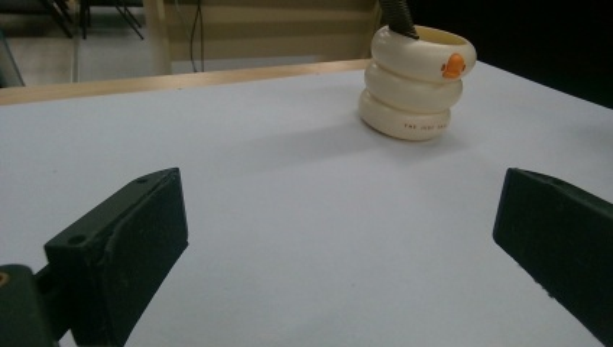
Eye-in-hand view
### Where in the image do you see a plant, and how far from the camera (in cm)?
not in the image

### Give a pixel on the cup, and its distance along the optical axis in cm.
x=418, y=87, 29.8 centimetres

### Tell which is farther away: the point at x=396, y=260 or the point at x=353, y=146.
point at x=353, y=146

